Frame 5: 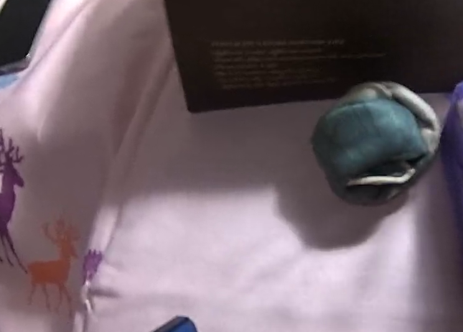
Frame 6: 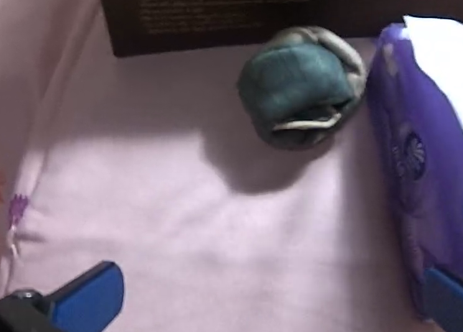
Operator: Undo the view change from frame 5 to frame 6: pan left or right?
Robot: left
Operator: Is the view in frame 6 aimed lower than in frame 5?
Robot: yes
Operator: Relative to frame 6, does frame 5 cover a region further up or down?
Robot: up
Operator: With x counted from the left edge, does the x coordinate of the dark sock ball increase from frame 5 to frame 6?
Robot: no
